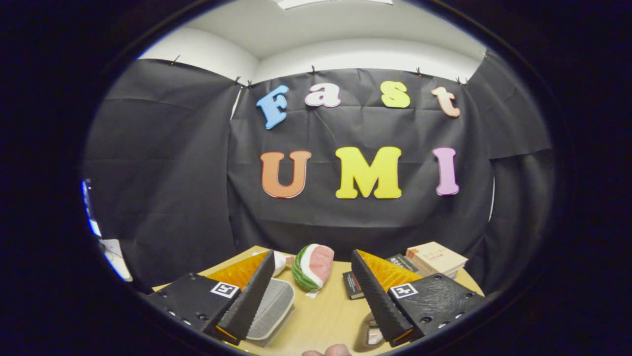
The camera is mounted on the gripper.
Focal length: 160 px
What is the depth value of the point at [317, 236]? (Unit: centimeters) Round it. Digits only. 84
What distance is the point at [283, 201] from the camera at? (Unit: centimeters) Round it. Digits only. 92
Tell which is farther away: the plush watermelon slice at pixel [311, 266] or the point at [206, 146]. point at [206, 146]
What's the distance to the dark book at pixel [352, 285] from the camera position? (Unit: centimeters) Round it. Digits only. 45
